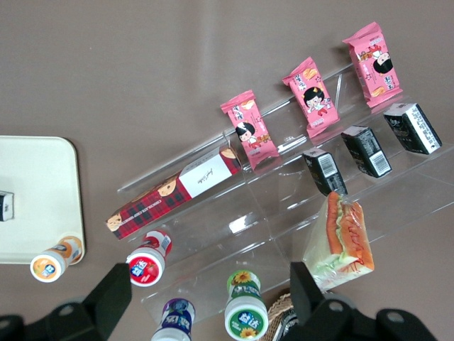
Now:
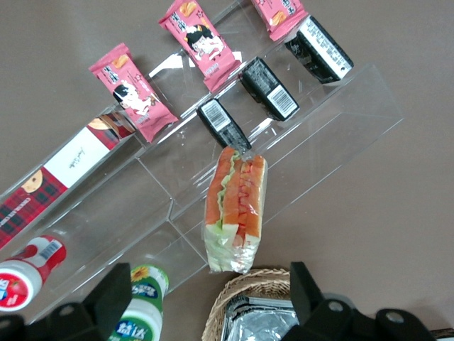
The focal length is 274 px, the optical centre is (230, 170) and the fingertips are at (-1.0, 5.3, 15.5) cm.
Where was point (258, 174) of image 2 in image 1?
[360, 219]
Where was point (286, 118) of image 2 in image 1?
[379, 176]
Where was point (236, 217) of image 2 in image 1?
[354, 251]
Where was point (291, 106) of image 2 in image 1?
[385, 168]
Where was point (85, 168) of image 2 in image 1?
[209, 185]
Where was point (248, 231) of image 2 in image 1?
[366, 264]
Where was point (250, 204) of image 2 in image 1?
[361, 244]
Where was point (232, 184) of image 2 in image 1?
[342, 224]
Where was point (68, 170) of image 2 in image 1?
[196, 184]
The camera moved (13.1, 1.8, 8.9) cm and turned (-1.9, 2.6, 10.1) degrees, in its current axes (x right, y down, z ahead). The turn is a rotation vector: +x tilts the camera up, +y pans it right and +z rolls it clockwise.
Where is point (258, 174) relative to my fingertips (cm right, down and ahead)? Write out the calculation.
Same point in image 1: (360, 219)
Lens distortion: small
Without the rotation = (360, 219) rotated by (1.9, -2.6, -10.1) degrees = (350, 187)
Parallax in x = 350 - 258 = 92 px
Pixels from centre = 350 - 230 = 120 px
Depth = (focal length × move right - pixels from centre × move ahead) / parallax = (274 × 13.1 - 120 × 8.9) / 92 = (3589.4 - 1068) / 92 = 2521.4 / 92 = 27.4 cm
Right of the camera = (x - centre x) × depth / focal length = (258 - 230) × 27.4 / 274 = 2.8 cm
Down from the camera = (y - centre y) × depth / focal length = (174 - 170) × 27.4 / 274 = 0.4 cm
From the fingertips = (right, down, depth) - fingertips = (2.8, 0.4, 27.4) - (-1.0, 5.3, 15.5) = (3.8, -4.9, 11.9) cm
Would closing now pinch that exact spot? no
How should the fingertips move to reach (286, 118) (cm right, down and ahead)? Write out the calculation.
Same point in image 1: (379, 176)
Lens distortion: small
Without the rotation = (379, 176) rotated by (1.9, -2.6, -10.1) degrees = (362, 142)
Parallax in x = 362 - 286 = 76 px
Pixels from centre = 362 - 230 = 132 px
Depth = (focal length × move right - pixels from centre × move ahead) / parallax = (274 × 13.1 - 132 × 8.9) / 76 = (3589.4 - 1174.8) / 76 = 2414.6 / 76 = 31.8 cm
Right of the camera = (x - centre x) × depth / focal length = (286 - 230) × 31.8 / 274 = 6.5 cm
Down from the camera = (y - centre y) × depth / focal length = (118 - 170) × 31.8 / 274 = -6.0 cm
From the fingertips = (right, down, depth) - fingertips = (6.5, -6.0, 31.8) - (-1.0, 5.3, 15.5) = (7.5, -11.3, 16.3) cm
Would closing now pinch that exact spot? no
